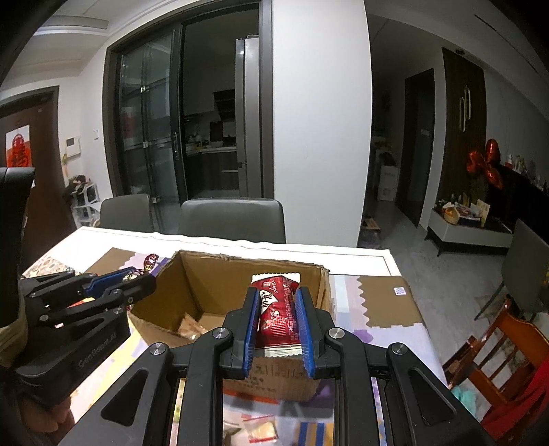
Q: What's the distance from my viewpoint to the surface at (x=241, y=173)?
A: 1.603 meters
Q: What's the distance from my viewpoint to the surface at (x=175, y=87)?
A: 1.137 meters
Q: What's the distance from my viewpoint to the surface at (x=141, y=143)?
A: 1.413 meters
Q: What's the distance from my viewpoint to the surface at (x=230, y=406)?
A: 0.228 meters
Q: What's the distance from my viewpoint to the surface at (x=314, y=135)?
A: 1.147 meters
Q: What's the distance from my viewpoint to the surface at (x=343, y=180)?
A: 1.256 meters
